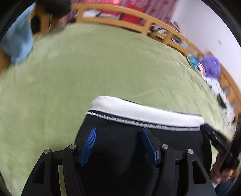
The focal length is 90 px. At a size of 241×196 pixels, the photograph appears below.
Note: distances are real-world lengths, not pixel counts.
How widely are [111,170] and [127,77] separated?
24.1cm

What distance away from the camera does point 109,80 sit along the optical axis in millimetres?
240

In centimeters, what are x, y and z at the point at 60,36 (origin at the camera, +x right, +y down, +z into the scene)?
(-36.1, -41.9, 36.9)

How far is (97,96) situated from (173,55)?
818 millimetres

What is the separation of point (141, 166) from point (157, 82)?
277mm

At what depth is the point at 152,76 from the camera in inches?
12.38

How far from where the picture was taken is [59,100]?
0.168 meters

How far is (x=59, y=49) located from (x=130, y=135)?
0.411 metres

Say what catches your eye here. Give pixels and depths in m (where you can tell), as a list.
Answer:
- white waistband (144, 112)
- green blanket (90, 68): 0.251 m
- pants (135, 144): 0.121 m

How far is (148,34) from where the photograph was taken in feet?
4.418

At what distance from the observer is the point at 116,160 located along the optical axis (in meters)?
0.106

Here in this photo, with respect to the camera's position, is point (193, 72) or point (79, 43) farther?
point (193, 72)

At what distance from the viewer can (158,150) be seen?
2.76 inches

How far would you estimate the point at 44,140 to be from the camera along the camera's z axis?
0.117 metres

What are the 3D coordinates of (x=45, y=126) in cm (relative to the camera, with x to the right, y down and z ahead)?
(-13.9, 4.2, 13.0)

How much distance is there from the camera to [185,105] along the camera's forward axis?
11.11 inches

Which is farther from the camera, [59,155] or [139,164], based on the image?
[139,164]

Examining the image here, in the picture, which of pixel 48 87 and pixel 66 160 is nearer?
pixel 66 160
